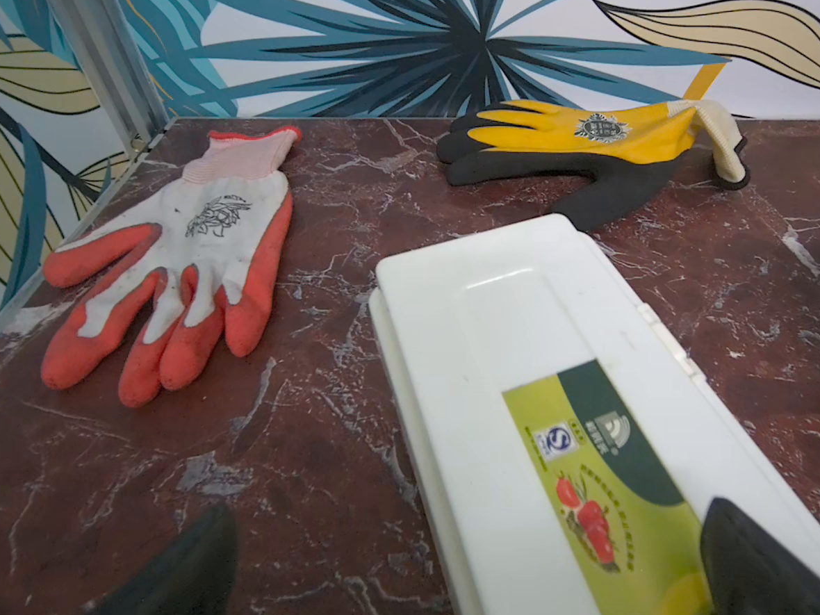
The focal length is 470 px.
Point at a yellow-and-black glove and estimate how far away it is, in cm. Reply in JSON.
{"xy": [622, 148], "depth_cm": 31.5}
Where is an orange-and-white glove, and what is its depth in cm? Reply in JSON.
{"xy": [197, 241], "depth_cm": 28.2}
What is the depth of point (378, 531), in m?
0.187
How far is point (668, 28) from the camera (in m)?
0.404
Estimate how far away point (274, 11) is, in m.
0.392
